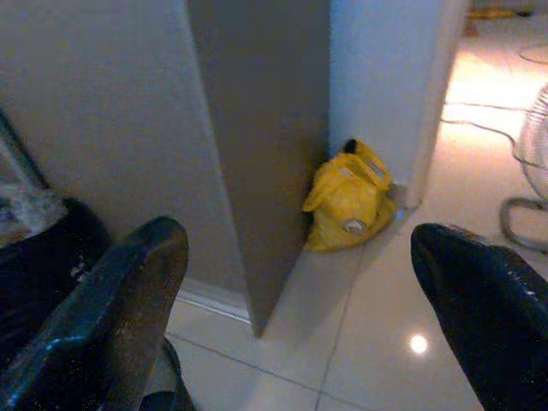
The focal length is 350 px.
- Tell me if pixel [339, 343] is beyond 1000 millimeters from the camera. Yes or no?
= no
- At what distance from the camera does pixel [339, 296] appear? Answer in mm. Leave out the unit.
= 902
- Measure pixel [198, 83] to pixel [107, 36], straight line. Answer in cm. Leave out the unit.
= 16.3
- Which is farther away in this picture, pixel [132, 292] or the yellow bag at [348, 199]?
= yellow bag at [348, 199]
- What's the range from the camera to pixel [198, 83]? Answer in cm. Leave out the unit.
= 49.6
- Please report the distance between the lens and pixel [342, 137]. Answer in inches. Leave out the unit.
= 41.5
